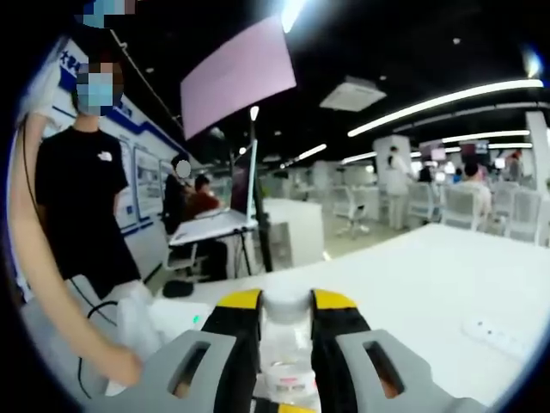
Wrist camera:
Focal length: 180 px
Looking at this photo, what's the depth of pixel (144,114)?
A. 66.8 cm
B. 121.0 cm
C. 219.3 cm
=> C.
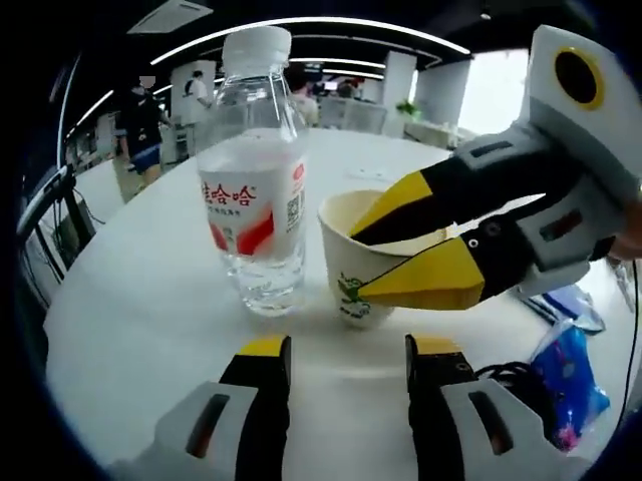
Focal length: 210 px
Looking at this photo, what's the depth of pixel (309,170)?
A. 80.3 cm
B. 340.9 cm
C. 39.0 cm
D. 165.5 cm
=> C.
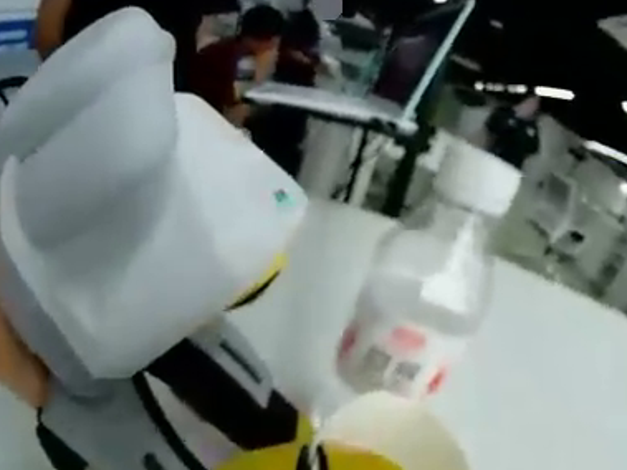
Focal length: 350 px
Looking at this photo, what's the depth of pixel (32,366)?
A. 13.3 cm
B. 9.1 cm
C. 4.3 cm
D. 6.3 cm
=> D.
